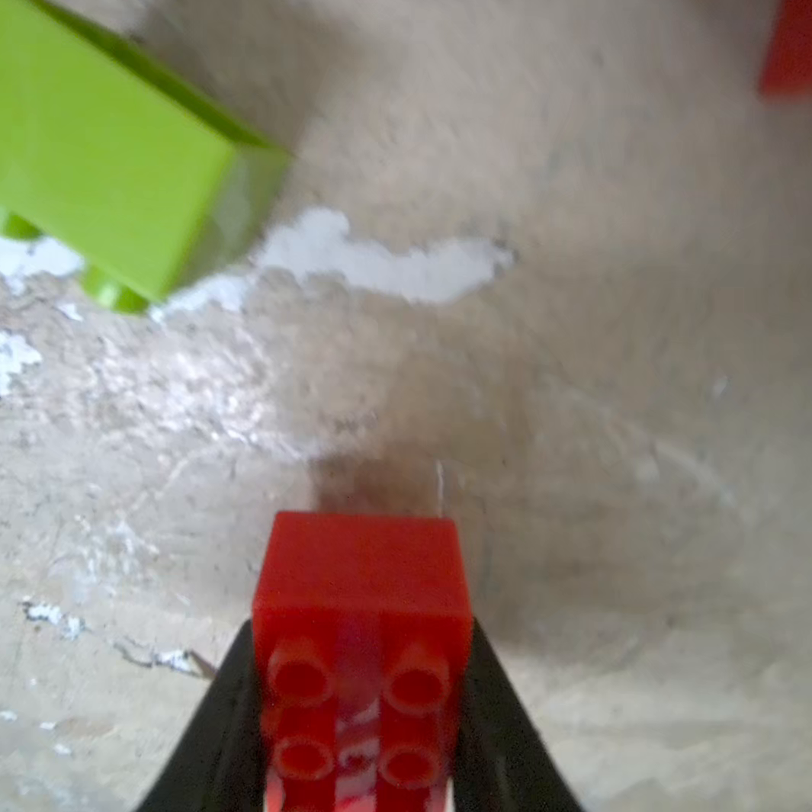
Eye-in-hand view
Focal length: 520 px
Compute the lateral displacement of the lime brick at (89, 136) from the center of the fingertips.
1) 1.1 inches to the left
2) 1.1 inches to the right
1

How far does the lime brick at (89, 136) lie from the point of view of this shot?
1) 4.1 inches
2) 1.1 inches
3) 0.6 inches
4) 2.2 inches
4

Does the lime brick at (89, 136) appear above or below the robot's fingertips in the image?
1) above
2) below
1

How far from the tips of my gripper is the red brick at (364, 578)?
1.0 inches

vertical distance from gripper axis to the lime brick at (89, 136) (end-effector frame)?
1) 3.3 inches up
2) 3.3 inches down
1

